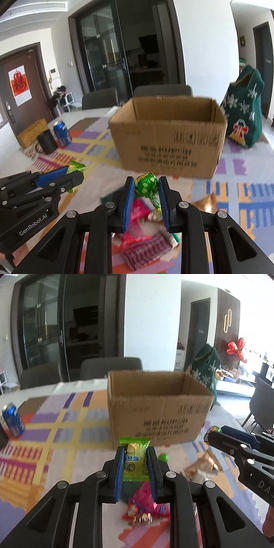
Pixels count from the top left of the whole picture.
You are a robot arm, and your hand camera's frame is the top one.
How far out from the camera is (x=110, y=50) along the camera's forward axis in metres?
1.474

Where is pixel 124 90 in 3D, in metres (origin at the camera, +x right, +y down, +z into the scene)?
(-0.190, -0.655, 1.764)

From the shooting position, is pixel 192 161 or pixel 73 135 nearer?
pixel 192 161

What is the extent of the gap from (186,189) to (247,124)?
26.1 cm

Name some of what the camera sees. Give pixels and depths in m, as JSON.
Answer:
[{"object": "pink packet", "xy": [137, 211], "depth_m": 0.211}, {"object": "blue can", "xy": [62, 134], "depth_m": 0.501}, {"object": "green lollipop", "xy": [146, 185], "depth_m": 0.118}, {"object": "open cardboard box", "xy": [170, 135], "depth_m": 0.225}, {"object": "green gift bag", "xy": [245, 113], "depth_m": 0.271}, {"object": "black mug", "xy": [46, 142], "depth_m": 0.487}]

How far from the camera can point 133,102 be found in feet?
1.222

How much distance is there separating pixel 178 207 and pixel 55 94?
2.467 meters

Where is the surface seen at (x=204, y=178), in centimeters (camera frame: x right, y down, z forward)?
(15.5, 9.5, 26.0)

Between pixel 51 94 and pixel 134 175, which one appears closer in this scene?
pixel 134 175

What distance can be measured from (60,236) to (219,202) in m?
0.276

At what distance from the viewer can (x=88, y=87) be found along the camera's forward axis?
191.6 centimetres

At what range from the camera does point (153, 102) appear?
1.156ft

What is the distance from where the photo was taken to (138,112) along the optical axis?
1.269 feet

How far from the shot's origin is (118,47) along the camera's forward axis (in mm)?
1388

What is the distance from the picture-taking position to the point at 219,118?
234 mm

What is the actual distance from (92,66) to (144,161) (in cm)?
195.8

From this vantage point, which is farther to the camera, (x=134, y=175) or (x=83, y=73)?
(x=83, y=73)

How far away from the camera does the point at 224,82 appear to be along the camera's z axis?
104.6cm
